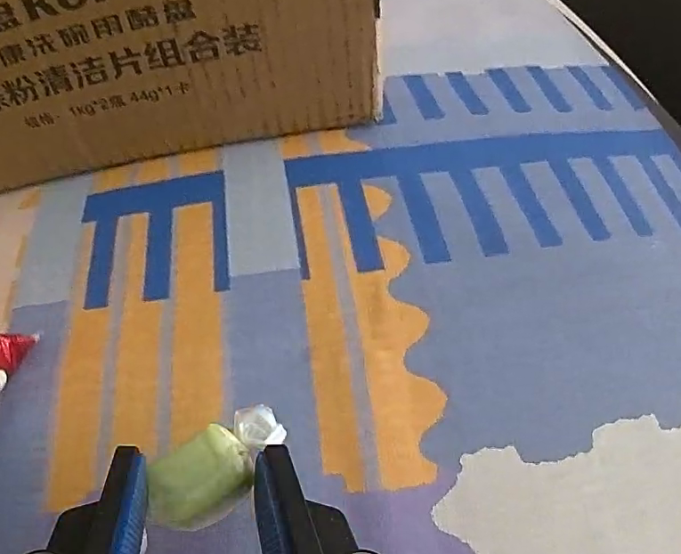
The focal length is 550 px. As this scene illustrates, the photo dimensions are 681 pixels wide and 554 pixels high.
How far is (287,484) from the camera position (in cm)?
9.5

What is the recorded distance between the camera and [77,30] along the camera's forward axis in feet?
0.555

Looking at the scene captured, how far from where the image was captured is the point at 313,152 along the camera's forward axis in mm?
229

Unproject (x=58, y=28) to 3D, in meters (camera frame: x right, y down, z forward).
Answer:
(-0.097, -0.094, 0.166)

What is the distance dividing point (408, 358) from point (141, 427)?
0.085 metres

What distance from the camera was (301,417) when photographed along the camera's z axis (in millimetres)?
158

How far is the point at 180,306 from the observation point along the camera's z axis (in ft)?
0.602

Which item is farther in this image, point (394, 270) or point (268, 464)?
point (394, 270)

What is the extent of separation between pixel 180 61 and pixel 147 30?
19mm

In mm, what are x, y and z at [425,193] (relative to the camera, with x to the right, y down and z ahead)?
(34, -32, 213)

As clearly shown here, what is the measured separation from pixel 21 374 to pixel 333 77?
0.541 feet

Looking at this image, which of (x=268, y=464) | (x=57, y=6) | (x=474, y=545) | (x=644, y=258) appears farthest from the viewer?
(x=644, y=258)

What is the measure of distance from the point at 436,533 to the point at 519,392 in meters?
0.050

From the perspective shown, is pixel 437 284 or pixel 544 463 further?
pixel 437 284

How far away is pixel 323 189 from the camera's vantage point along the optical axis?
0.708 feet

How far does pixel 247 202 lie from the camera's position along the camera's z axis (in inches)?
8.37

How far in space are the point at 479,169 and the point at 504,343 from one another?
0.265 ft

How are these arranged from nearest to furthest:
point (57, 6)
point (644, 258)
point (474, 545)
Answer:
point (474, 545) → point (57, 6) → point (644, 258)

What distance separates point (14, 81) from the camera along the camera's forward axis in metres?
0.178

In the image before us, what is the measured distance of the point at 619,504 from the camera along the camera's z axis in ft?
0.456

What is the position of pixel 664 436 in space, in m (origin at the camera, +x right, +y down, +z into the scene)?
(0.109, 0.047, 0.151)

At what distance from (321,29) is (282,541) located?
0.175m
